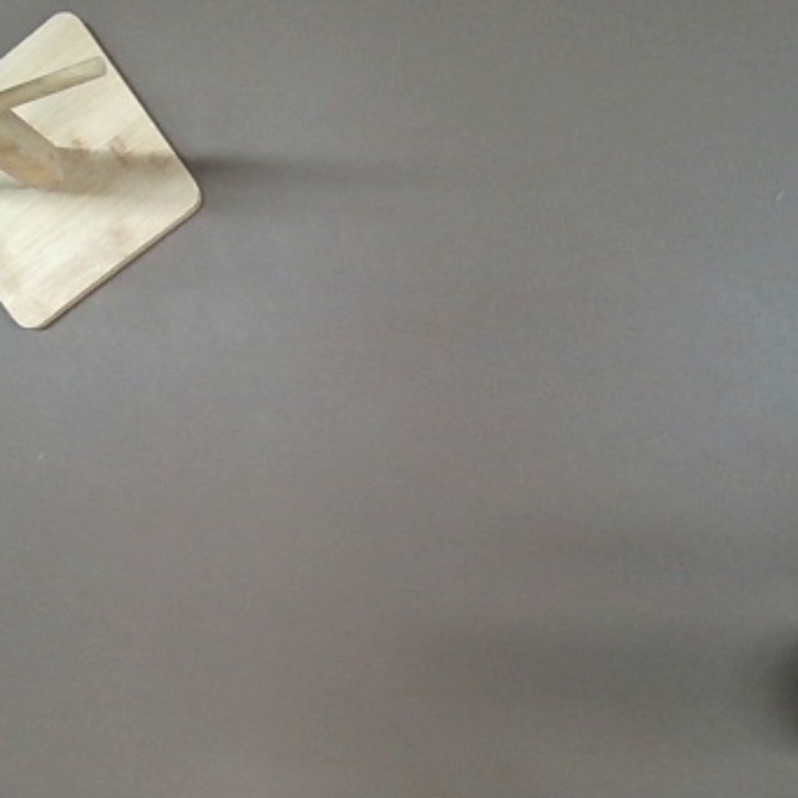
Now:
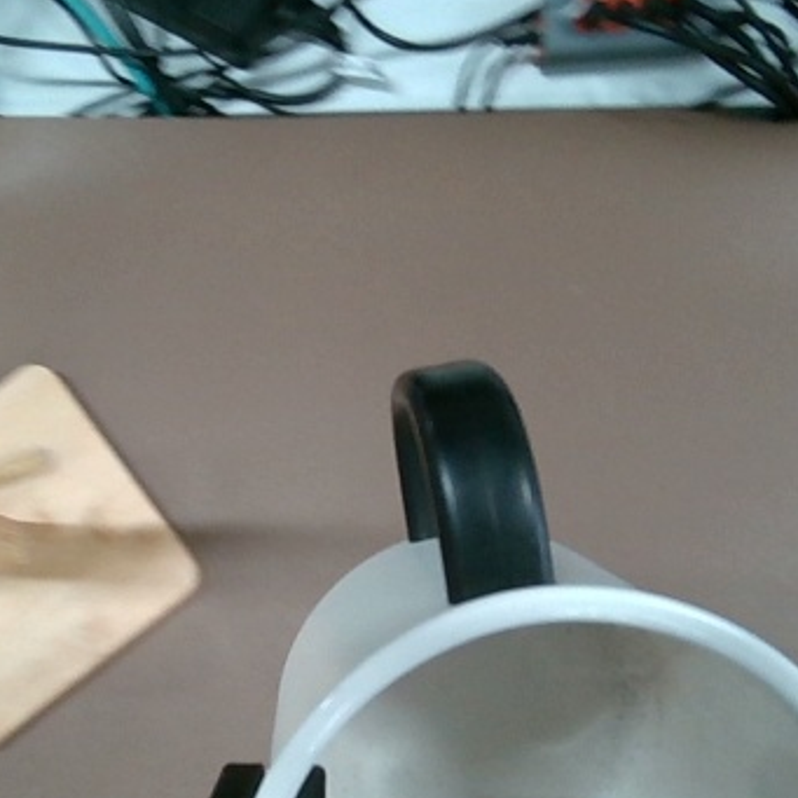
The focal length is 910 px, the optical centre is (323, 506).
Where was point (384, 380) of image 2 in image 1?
[351, 37]
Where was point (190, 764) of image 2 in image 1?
[196, 345]
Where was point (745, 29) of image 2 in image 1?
out of view
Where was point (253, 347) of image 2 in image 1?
[246, 5]
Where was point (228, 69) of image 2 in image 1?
out of view
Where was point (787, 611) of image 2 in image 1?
[645, 241]
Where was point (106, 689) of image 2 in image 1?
[129, 283]
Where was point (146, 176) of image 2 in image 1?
out of view
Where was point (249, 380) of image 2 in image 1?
[242, 34]
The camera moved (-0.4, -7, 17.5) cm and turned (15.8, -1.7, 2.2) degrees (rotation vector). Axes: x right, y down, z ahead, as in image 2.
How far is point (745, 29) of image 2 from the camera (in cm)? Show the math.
Same point in image 1: out of view, so can't triangulate
Depth ≈ 50.0 cm
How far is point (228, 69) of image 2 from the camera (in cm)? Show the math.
Same point in image 1: out of view, so can't triangulate
Depth ≈ 54.2 cm
